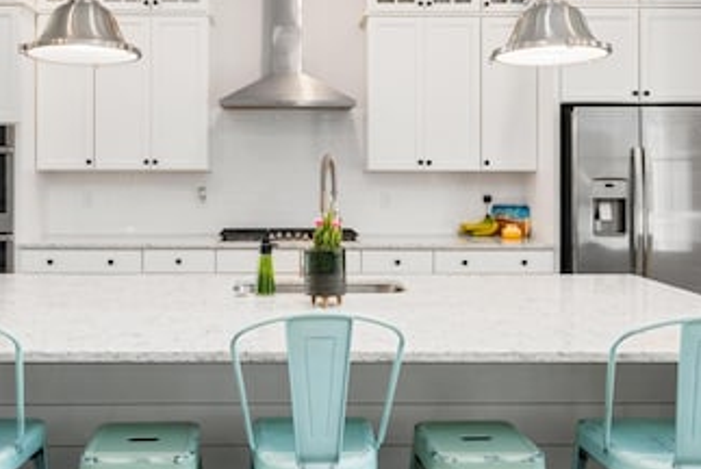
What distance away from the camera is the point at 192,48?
5.01 metres

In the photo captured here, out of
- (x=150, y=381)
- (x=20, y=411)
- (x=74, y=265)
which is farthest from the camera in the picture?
(x=74, y=265)

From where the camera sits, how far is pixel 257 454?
1.94 metres

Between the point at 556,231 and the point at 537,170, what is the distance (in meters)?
0.42

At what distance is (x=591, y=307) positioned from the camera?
8.75ft

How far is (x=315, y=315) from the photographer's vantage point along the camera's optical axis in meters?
1.81

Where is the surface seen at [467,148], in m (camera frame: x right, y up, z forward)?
(0.71, 0.53, 5.19)

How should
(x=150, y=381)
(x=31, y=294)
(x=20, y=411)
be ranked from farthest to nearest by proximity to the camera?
1. (x=31, y=294)
2. (x=150, y=381)
3. (x=20, y=411)

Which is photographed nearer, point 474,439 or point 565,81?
point 474,439

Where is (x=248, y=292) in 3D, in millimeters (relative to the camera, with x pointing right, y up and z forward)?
(-364, -203, 2905)

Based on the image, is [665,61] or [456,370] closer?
[456,370]

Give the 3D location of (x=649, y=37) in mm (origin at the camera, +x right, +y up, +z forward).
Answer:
(1762, 1167, 5070)

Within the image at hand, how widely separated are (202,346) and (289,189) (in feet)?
11.6

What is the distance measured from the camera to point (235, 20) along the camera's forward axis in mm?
5398

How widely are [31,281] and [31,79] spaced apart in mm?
2164

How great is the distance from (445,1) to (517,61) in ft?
7.70

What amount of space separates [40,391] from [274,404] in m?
0.68

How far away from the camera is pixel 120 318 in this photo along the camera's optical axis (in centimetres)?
231

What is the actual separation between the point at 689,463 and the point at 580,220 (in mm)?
2968

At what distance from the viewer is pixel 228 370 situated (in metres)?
2.36

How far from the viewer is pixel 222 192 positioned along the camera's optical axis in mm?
5425

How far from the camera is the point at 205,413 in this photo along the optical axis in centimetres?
237

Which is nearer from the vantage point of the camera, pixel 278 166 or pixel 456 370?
pixel 456 370
